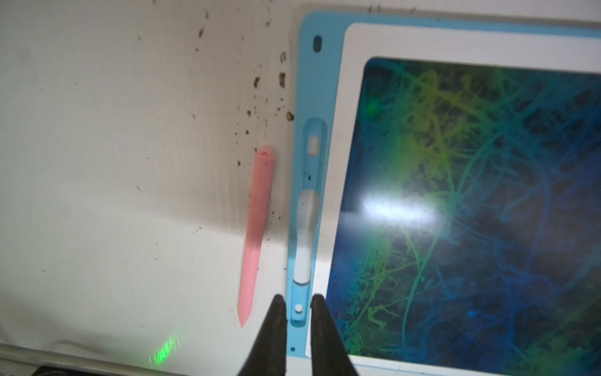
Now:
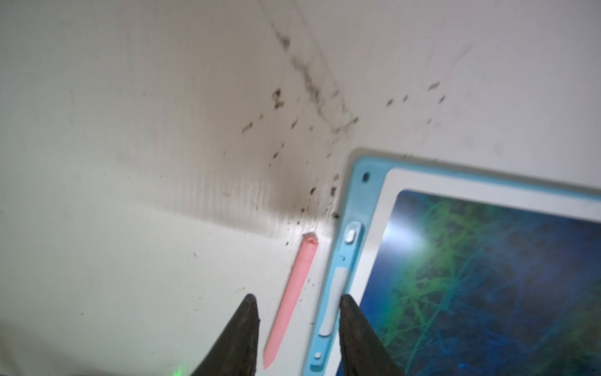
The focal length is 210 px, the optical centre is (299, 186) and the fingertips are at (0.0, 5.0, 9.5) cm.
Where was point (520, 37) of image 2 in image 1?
out of view
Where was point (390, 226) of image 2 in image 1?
[359, 119]
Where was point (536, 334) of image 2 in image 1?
[569, 267]
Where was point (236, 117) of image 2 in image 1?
out of view
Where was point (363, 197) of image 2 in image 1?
[318, 78]
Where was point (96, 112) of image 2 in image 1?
out of view
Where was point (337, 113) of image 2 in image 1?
out of view
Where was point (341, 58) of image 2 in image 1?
out of view
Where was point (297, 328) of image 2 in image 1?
[270, 274]
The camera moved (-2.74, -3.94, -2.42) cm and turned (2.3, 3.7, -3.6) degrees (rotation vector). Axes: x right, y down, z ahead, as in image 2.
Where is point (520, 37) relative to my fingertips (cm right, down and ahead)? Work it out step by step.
In image 1: out of view, so can't triangulate
Depth: about 8.2 cm
Right of the camera: about 8.6 cm
Down from the camera: about -5.5 cm
From the fingertips = (right, down, depth) - fingertips = (8.6, -5.5, 8.2) - (0.0, 5.0, 9.5) = (8.6, -10.5, -1.3) cm
Is that point where the fingertips would close? no
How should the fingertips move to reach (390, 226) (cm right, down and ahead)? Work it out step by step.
In image 1: (359, 119)
Lens distortion: small
Corrected for the turn = (359, 119) rotated by (-2.3, -3.7, 3.6) degrees = (348, 133)
Parallax in y = 133 - 226 = -93 px
Pixels from centre = 133 - 186 = -53 px
Depth = (focal length * move down - pixels from centre * move ahead) / parallax = (210 * (-3.94) - (-53) * (-2.42)) / (-93) = (-827.4 - 128.26) / (-93) = -955.66 / (-93) = 10.3 cm
Right of the camera: about 4.4 cm
Down from the camera: about 1.8 cm
From the fingertips = (right, down, depth) - fingertips = (4.4, 1.8, 10.3) - (0.0, 5.0, 9.5) = (4.4, -3.2, 0.8) cm
Is that point where the fingertips would close? no
